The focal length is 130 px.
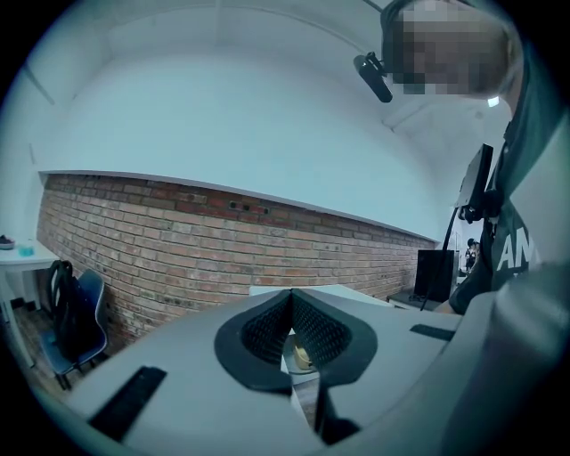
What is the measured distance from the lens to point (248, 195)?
70.8 centimetres

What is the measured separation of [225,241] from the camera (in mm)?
705

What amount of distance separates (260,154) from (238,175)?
0.180m

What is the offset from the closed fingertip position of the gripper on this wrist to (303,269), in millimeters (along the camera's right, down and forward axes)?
(99, 230, 722)

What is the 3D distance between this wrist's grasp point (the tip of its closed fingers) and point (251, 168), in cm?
68.1

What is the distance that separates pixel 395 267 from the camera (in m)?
1.186

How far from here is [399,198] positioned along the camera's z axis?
1.122 m

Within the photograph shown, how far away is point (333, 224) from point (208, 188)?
0.837 metres

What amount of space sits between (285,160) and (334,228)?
575 mm

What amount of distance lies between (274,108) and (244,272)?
1.087m

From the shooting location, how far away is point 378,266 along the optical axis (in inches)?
42.42

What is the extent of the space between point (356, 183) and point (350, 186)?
0.079 metres

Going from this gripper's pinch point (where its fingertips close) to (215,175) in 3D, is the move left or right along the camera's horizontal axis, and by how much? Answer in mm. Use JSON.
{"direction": "left", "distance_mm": 360}

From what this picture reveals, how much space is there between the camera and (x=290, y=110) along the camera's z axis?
0.790m

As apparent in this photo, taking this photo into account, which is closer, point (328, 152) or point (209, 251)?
point (209, 251)

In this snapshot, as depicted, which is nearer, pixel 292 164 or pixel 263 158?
pixel 263 158

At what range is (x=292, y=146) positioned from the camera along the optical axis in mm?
759

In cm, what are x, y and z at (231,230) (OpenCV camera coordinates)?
(-31.1, 2.8, 72.2)

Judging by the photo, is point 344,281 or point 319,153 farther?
point 344,281

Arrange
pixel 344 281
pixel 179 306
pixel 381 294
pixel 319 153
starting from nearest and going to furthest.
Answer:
1. pixel 179 306
2. pixel 319 153
3. pixel 344 281
4. pixel 381 294

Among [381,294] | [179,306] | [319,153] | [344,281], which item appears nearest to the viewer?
[179,306]

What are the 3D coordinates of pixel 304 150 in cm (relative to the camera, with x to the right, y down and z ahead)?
(11.1, -47.0, 78.3)

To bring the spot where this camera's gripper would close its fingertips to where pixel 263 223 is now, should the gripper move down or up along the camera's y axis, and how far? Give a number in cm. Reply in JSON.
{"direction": "up", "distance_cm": 6.1}

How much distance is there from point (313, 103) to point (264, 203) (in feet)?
3.089

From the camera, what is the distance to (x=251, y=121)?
2.254ft

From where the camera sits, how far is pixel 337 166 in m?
0.863

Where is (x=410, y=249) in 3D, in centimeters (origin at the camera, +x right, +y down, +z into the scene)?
(155.9, 31.1, 133.4)
